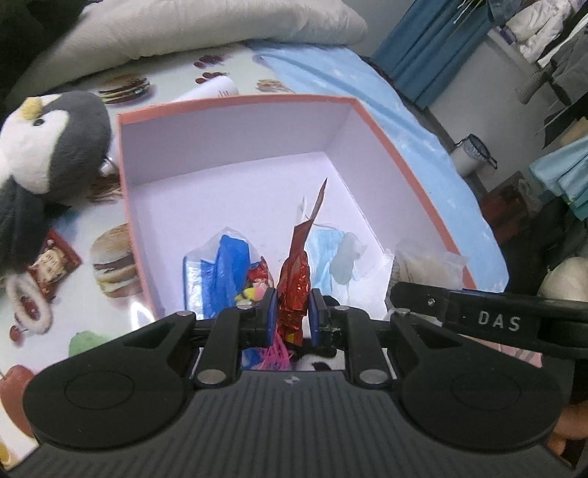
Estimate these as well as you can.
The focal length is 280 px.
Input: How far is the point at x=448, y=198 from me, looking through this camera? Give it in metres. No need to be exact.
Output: Approximately 0.54 meters.
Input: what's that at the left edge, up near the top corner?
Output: it's a grey and white stuffed penguin toy with a yellow beak.
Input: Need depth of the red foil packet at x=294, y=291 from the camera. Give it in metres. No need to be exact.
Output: Approximately 0.15 meters.
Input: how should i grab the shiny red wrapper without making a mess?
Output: pinch it lightly by an edge and lift slowly, so you don't crush it or squeeze anything out.
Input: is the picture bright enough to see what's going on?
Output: yes, it's evenly lit and clear
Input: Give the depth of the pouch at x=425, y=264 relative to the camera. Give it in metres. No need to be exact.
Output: Approximately 0.16 meters.
